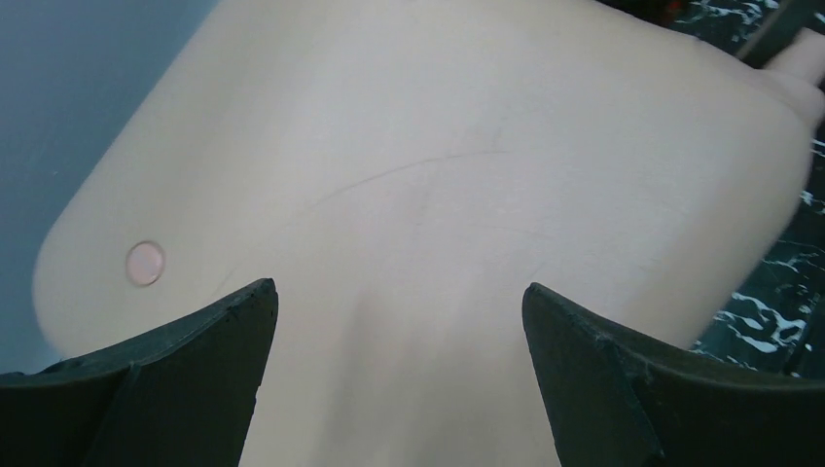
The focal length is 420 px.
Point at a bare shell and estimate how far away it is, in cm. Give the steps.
Location: (457, 146)
Opposite edges: (49, 233), (779, 233)
Size in the image = 779 − 49 = 730 px
True size ≈ 42.7 cm
Depth = focal length × true size / size in the image = 420 × 42.7 / 730 = 24.6 cm
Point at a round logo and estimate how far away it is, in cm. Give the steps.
Location: (145, 264)
Opposite edges: (145, 241), (145, 285)
Size in the image = 285 − 241 = 44 px
True size ≈ 2.7 cm
Depth = focal length × true size / size in the image = 420 × 2.7 / 44 = 25.8 cm
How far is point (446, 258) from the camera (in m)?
0.220
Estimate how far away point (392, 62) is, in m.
0.240
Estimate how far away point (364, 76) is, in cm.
24.2
